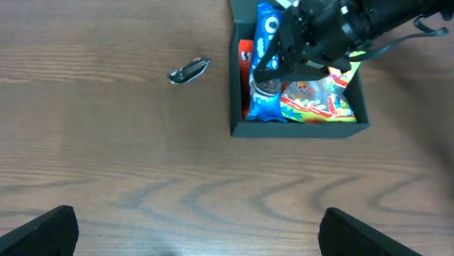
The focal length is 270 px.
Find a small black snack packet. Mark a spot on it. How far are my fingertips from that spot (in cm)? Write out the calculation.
Where the fingertips would meet: pixel (193, 221), depth ≈ 9.5 cm
Small black snack packet: pixel (184, 74), depth ≈ 47.7 cm
Forward = object depth - fingertip depth = 47.7 - 9.5 = 38.2 cm
Right of the fingertips ≈ -2.1 cm
Down from the fingertips ≈ -12.7 cm
Distance = √(forward² + right² + down²) = √(38.2² + (-2.1)² + (-12.7)²) = 40.3 cm
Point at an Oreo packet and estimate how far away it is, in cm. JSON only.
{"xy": [265, 92], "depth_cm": 37.1}
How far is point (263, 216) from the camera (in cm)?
42.5
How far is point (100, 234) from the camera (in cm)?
41.4
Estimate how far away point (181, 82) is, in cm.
48.1
